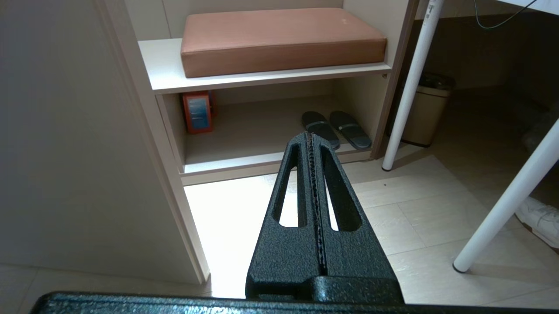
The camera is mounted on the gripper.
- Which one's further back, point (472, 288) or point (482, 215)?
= point (482, 215)
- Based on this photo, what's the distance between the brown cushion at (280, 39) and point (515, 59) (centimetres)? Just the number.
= 175.2
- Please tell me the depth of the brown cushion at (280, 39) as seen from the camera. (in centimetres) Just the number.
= 94.9
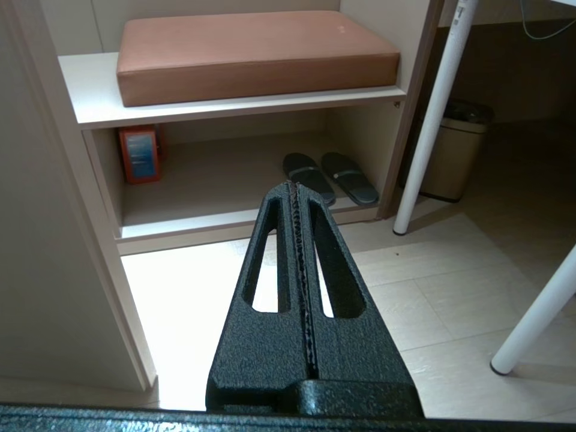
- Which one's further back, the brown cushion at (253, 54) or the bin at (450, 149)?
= bin
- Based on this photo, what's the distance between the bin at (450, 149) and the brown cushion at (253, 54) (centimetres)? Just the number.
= 73.1
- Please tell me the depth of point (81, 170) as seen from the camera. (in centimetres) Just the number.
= 47.4
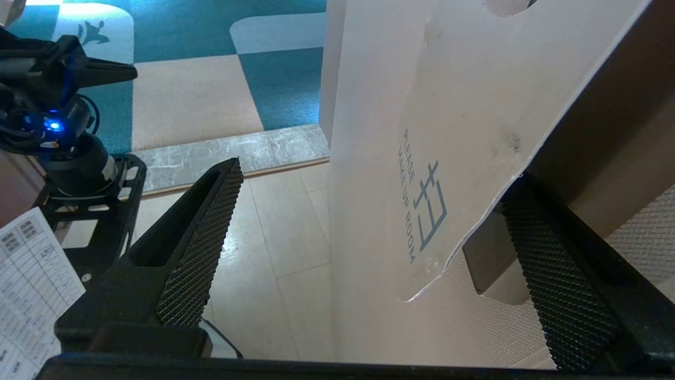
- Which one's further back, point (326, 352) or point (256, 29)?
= point (256, 29)
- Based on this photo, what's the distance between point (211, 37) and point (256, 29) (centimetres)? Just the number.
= 31.2
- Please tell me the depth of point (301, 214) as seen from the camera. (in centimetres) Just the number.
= 127.1
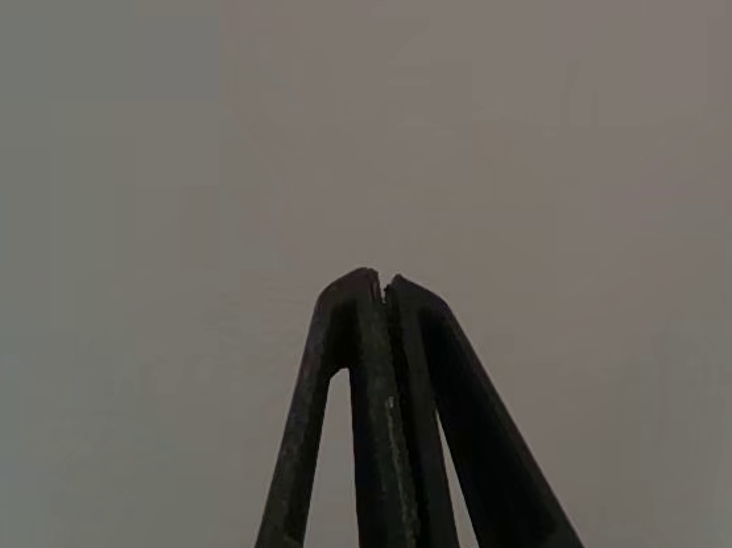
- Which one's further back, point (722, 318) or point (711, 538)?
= point (711, 538)
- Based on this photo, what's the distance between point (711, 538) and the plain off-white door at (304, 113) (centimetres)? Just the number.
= 44.9
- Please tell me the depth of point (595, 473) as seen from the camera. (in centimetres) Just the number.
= 62.0
